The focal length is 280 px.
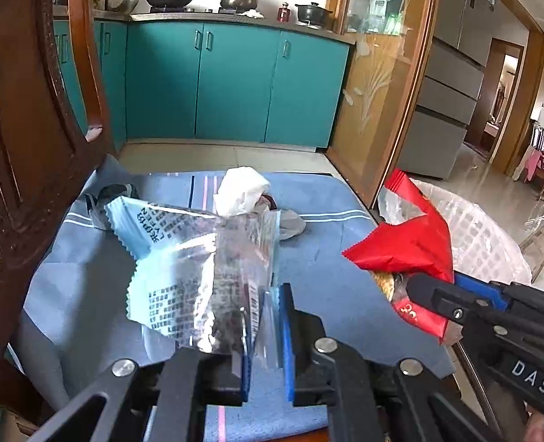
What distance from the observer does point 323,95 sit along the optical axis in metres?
1.520

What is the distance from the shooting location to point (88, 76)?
0.938 feet

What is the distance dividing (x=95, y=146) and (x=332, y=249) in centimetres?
34.3

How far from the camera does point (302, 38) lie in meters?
1.284

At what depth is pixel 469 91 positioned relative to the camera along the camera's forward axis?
4.646ft

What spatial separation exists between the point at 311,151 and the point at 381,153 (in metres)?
0.633

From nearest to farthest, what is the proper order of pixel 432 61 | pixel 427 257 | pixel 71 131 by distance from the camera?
pixel 427 257
pixel 71 131
pixel 432 61

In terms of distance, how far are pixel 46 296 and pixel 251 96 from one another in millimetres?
1474

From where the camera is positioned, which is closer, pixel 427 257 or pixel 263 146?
pixel 427 257

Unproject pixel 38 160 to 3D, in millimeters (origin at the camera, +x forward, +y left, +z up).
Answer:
(187, 220, 58)

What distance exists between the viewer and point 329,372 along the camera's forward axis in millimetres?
70

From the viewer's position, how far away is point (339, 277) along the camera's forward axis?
29.8 cm

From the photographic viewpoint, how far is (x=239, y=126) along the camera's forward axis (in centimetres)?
155.4

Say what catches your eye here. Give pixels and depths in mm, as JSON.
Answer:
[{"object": "blue seat cushion", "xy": [106, 290], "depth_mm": 237}, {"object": "red packet", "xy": [407, 240], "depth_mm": 147}, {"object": "crumpled white tissue", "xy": [241, 188], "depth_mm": 318}]

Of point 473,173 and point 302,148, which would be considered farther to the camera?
point 473,173

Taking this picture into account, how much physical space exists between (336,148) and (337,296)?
1.513m

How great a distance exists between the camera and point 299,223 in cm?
35.2

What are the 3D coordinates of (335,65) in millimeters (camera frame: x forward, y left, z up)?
(1412, -377, 914)
